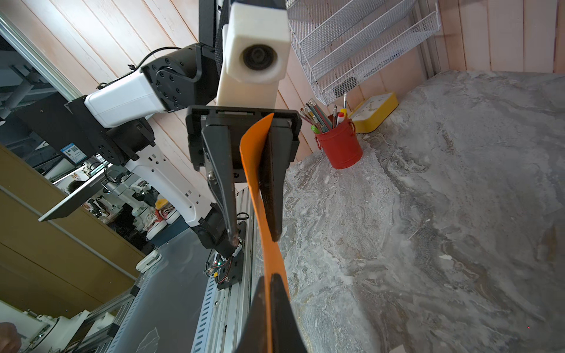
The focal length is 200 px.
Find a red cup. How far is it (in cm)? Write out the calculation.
Pixel: (338, 141)
Edges: (332, 129), (351, 165)
Size in the image = sqrt((351 - 332)^2 + (165 - 129)^2) = 41 px
True size ≈ 11.3 cm
Depth = focal length * true size / size in the image = 200 * 11.3 / 41 = 55.1 cm
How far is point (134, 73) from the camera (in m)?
0.28
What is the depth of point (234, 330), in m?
0.39
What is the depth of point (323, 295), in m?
0.34
